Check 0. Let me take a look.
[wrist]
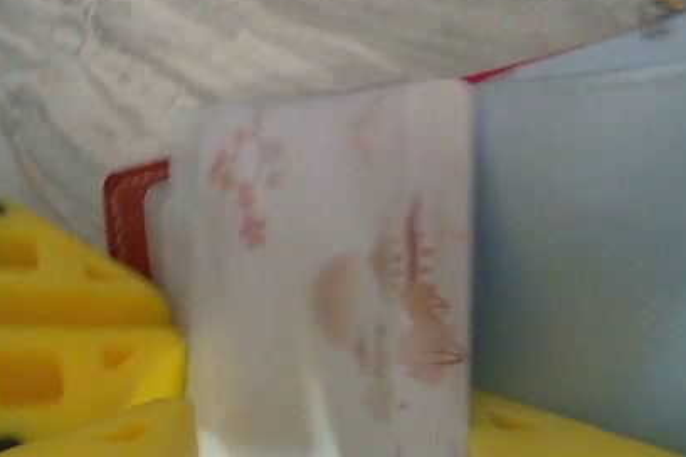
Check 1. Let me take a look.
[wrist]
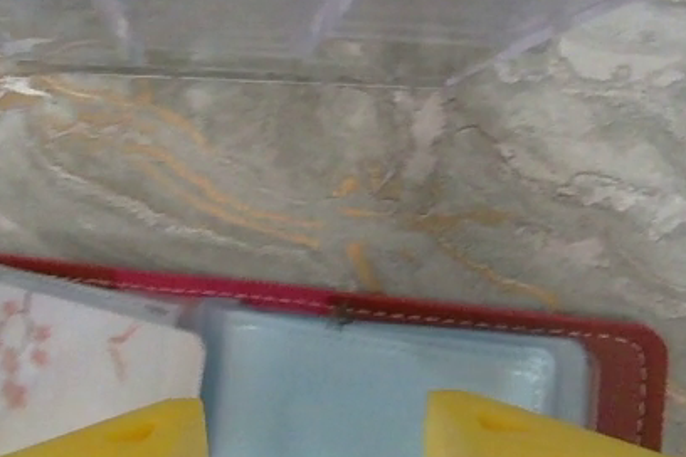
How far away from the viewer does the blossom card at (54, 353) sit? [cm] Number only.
12.2
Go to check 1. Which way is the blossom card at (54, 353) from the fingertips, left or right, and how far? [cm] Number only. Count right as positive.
-4.8
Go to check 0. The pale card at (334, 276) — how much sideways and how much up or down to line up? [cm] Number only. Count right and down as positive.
(0.2, -2.1)
